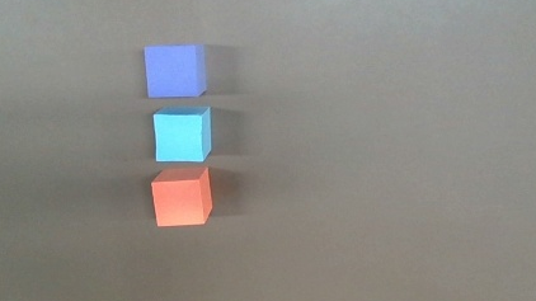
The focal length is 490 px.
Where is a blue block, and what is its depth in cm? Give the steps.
Pixel: (180, 127)
Endpoints: (182, 108), (182, 160)
Apparent size = 160 - 108 = 52 px
Actual size ≈ 6.5 cm
Depth = focal length · actual size / apparent size = 490 · 6.5 / 52 = 61.2 cm
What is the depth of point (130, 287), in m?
0.725
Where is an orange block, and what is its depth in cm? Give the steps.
Pixel: (180, 191)
Endpoints: (154, 198), (211, 194)
Apparent size = √((211 - 154)² + (198 - 194)²) = 57 px
Actual size ≈ 7.2 cm
Depth = focal length · actual size / apparent size = 490 · 7.2 / 57 = 61.9 cm
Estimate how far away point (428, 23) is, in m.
0.607
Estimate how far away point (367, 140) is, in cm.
65.2
